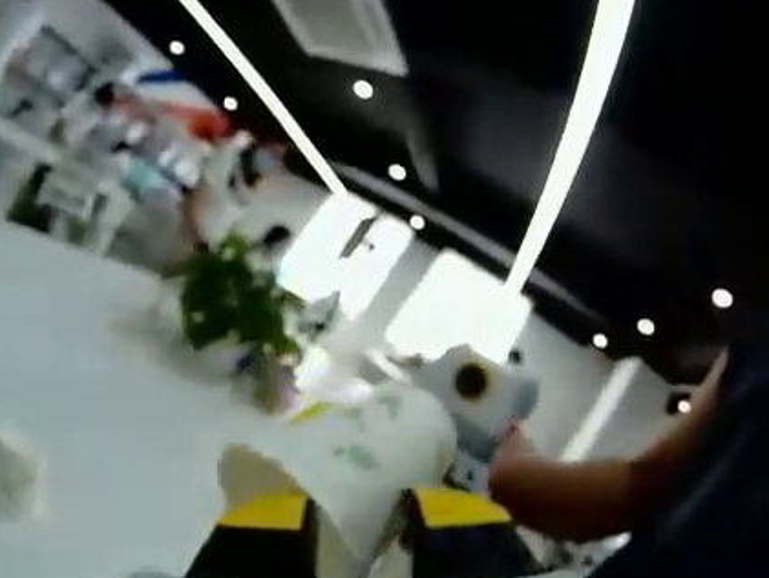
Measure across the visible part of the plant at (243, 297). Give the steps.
Actual size ≈ 29.3 cm
Opposite edges: (181, 295), (300, 300)
Apparent size = √((300 − 181)² + (300 − 295)²) = 119 px
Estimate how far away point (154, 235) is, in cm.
271.6
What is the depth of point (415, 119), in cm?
336.5
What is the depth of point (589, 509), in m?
0.315
